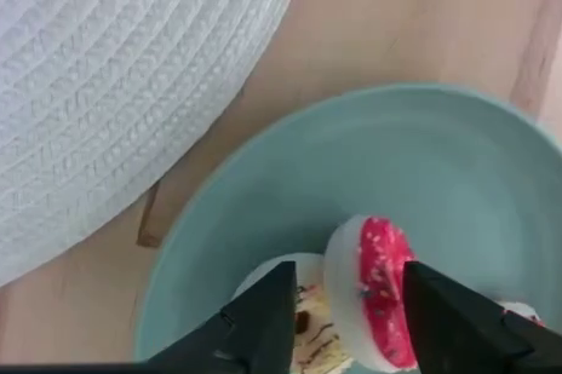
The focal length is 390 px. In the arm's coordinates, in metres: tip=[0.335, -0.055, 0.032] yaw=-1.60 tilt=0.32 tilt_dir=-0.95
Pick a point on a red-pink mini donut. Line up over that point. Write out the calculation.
Red-pink mini donut: at (377, 289)
Where the gripper would land: (353, 281)
Gap right in the picture ≈ 0.006 m
Gap up in the picture ≈ -0.002 m
Picture right, in the arm's axes = (cos(yaw), sin(yaw)) = (cos(-1.60), sin(-1.60)) = (-0.029, -1.000)
Picture up, in the arm's axes = (-sin(yaw), cos(yaw)) = (1.000, -0.029)
Move = gap right × picture right + gap up × picture up = 0.006 × (-0.029, -1.000) + (-0.002) × (1.000, -0.029) = (-0.002, -0.006) m
New position = tip + move = (0.335, -0.055) + (-0.002, -0.006) = (0.333, -0.061) m
Distance to move = √((-0.002)² + (-0.006)²) = 0.006 m
Lined up already (within 0.02 m)? 0.006 < 0.02, so yes
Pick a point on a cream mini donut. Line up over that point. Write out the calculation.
Cream mini donut: at (310, 327)
Where the gripper would land: (353, 281)
Gap right in the picture ≈ -0.008 m
Gap up in the picture ≈ -0.019 m
Picture right, in the arm's axes = (cos(yaw), sin(yaw)) = (cos(-1.60), sin(-1.60)) = (-0.029, -1.000)
Picture up, in the arm's axes = (-sin(yaw), cos(yaw)) = (1.000, -0.029)
Move = gap right × picture right + gap up × picture up = -0.008 × (-0.029, -1.000) + (-0.019) × (1.000, -0.029) = (-0.019, 0.009) m
New position = tip + move = (0.335, -0.055) + (-0.019, 0.009) = (0.316, -0.046) m
Distance to move = √((-0.019)² + 0.009²) = 0.021 m
Lined up already (within 0.02 m)? 0.021 ≥ 0.02, so no
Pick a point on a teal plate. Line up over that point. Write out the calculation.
Teal plate: at (468, 170)
Where the gripper would land: (353, 281)
Gap right in the picture ≈ 0.055 m
Gap up in the picture ≈ 0.030 m
Picture right, in the arm's axes = (cos(yaw), sin(yaw)) = (cos(-1.60), sin(-1.60)) = (-0.029, -1.000)
Picture up, in the arm's axes = (-sin(yaw), cos(yaw)) = (1.000, -0.029)
Move = gap right × picture right + gap up × picture up = 0.055 × (-0.029, -1.000) + 0.030 × (1.000, -0.029) = (0.028, -0.056) m
New position = tip + move = (0.335, -0.055) + (0.028, -0.056) = (0.363, -0.111) m
Distance to move = √(0.028² + (-0.056)²) = 0.063 m
Lined up already (within 0.02 m)? 0.063 ≥ 0.02, so no
